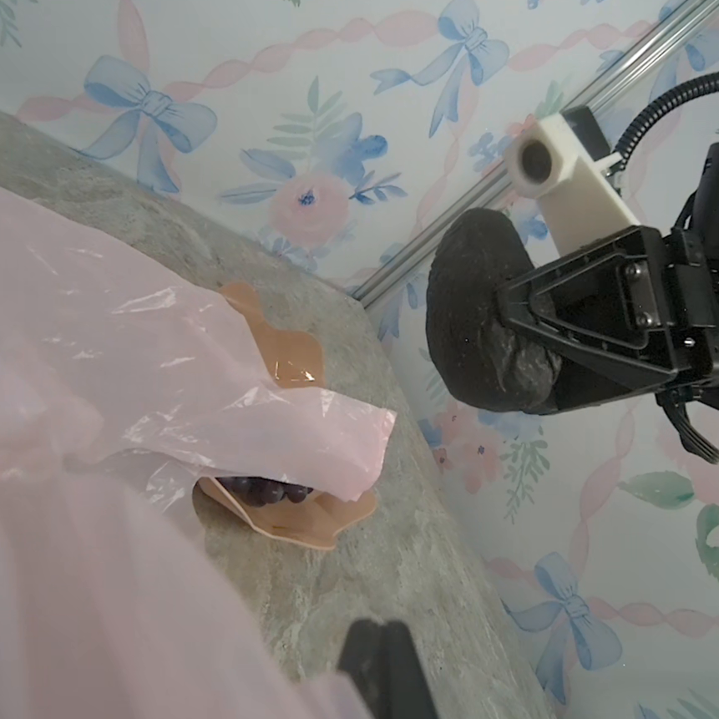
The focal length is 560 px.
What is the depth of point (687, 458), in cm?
73.5
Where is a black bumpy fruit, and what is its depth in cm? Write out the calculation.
Position in the image: (483, 316)
Edges: (454, 221), (510, 411)
Size in pixels = √((510 - 454)² + (411 - 221)²) = 198 px
Real size ≈ 8.5 cm
Distance from the camera = focal length × real size / size in pixels = 560 × 8.5 / 198 = 24.0 cm
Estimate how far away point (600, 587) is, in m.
0.758
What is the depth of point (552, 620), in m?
0.781
